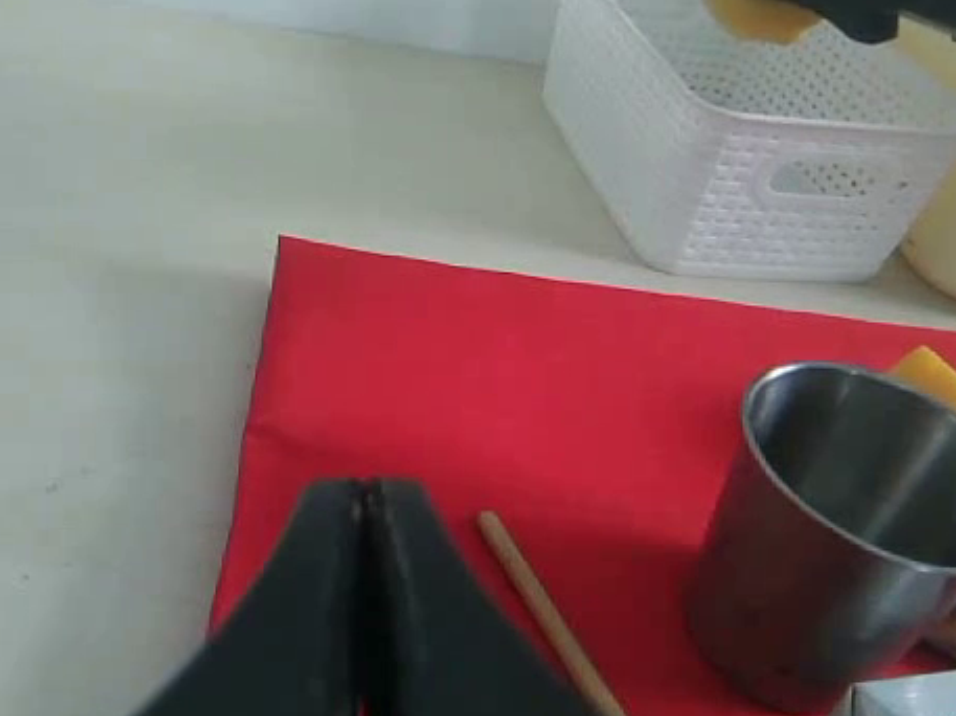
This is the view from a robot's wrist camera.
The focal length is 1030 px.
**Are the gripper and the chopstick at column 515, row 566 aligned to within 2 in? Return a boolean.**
false

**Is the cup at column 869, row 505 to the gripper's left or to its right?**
right

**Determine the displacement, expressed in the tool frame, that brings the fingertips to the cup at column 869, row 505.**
right 6.1 in, down 4.1 in, forward 6.8 in

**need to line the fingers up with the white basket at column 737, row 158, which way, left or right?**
right

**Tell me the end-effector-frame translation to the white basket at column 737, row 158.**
right 6.3 in, down 1.4 in, forward 13.2 in

